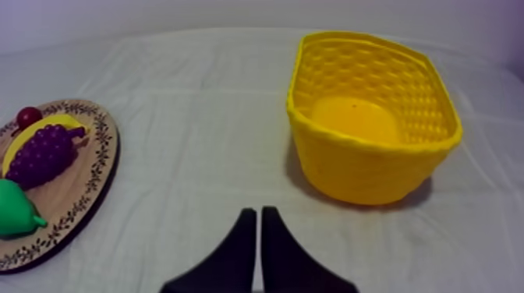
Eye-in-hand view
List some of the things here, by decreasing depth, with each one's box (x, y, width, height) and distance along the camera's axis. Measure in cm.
1. yellow basket: [286, 32, 176, 173], 41.3 cm
2. yellow toy banana: [2, 114, 86, 63], 34.9 cm
3. red toy cherry: [16, 107, 26, 23], 33.9 cm
4. purple toy grapes: [5, 125, 81, 65], 29.6 cm
5. brown decorated plate: [0, 100, 119, 174], 28.1 cm

